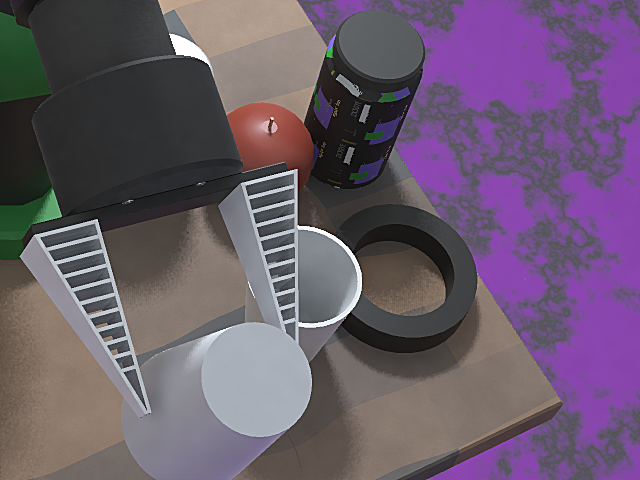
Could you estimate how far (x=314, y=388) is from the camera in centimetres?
106.6

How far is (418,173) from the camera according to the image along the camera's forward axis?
6.812 ft

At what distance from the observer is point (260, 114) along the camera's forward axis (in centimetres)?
109.3

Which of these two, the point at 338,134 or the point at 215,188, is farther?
the point at 338,134

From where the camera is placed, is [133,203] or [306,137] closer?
[133,203]

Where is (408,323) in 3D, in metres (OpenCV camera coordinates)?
(0.062, 0.058, 1.079)

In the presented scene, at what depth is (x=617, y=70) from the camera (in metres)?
2.243

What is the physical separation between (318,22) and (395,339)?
116.7cm

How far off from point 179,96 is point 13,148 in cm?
37.2

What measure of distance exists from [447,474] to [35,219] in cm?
92.1

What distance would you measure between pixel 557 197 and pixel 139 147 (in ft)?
4.972

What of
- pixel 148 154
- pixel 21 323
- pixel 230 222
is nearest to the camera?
pixel 148 154

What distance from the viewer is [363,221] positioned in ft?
3.664

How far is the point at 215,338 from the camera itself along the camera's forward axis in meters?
0.620

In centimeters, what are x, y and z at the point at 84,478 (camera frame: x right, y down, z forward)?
(-15.3, 15.5, 99.9)

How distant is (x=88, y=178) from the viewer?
644mm

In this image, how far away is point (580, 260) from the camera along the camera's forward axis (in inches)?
80.85
